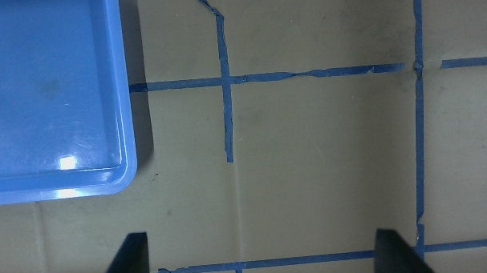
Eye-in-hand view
1. How far is the blue tray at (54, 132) in front of your fingers, counting only the direction they point?
approximately 11.2 inches
2. You're trying to reach the blue tray. Move left or right?
left
